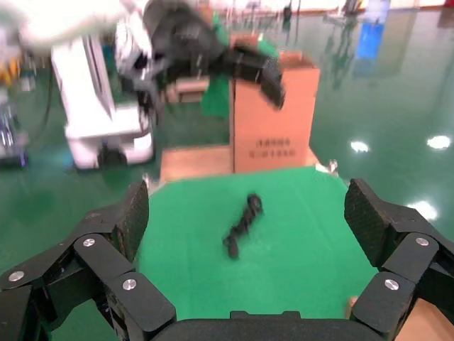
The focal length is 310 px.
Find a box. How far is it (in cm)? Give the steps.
Pixel: (269, 131)
Opposite edges: (232, 111), (313, 114)
Apparent size = sqrt((313 - 232)**2 + (114 - 111)**2) = 81 px
True size ~ 40.5 cm
Depth = focal length * true size / apparent size = 310 * 40.5 / 81 = 155.0 cm
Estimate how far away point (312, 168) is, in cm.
97.8
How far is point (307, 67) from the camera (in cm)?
145.9
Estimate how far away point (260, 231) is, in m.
0.76
